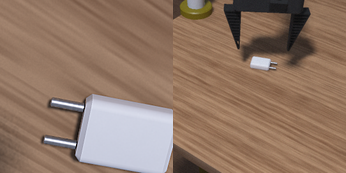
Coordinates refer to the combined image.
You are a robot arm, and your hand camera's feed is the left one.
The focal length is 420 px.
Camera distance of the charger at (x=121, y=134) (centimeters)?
19.1cm
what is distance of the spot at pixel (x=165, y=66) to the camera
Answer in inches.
7.8in
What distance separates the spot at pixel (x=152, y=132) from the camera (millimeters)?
190mm
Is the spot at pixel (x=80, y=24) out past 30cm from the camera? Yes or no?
no
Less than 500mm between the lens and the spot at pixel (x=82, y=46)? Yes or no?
yes
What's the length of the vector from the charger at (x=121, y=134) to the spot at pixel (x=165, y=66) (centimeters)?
3.9cm
